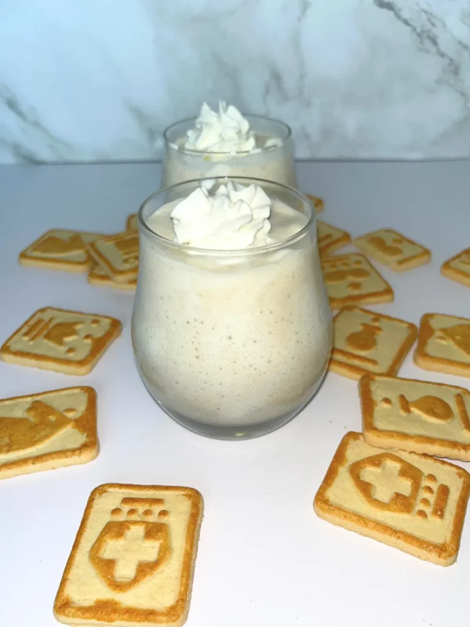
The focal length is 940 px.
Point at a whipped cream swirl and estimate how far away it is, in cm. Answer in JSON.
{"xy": [224, 217], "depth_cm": 38.8}
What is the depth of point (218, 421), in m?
0.41
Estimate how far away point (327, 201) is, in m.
0.69
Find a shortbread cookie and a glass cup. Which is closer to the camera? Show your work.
Shortbread cookie: at (369, 343), depth: about 49.1 cm
Glass cup: at (231, 323), depth: about 38.3 cm
Depths: 38.3 < 49.1
Closer to the camera: glass cup
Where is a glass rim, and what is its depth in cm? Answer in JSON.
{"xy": [229, 250], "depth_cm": 37.1}
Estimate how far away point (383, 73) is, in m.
0.72
